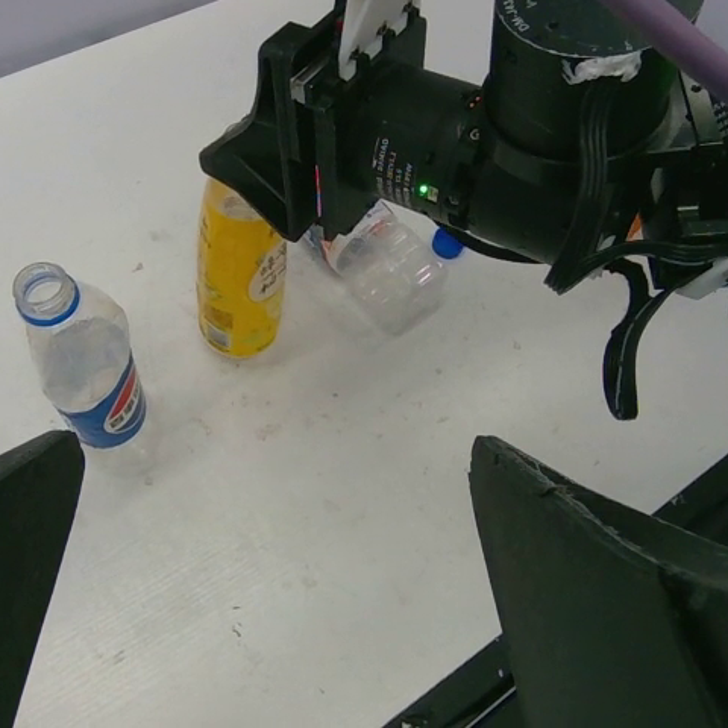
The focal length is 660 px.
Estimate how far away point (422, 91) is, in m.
0.263
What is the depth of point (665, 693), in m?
0.071
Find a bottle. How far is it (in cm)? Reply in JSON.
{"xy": [79, 329], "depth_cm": 33.6}
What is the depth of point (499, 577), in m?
0.128
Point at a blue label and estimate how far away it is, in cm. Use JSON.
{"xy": [105, 425], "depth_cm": 41.6}
